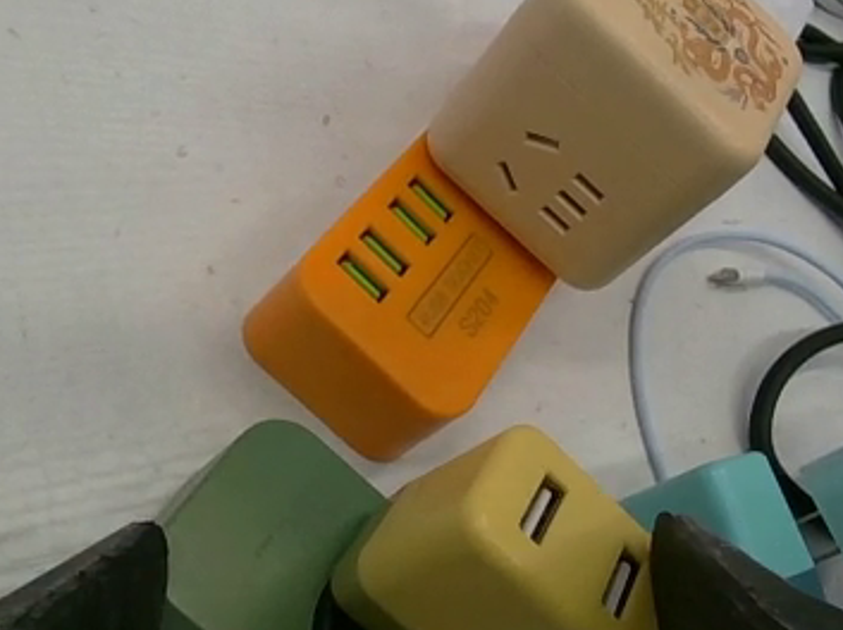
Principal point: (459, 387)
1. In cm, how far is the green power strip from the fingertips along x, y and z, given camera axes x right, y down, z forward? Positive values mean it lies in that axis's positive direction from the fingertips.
(-2.8, 0.1, 2.0)
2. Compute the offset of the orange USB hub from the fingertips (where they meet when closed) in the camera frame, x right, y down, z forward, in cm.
(-0.6, -3.9, 5.1)
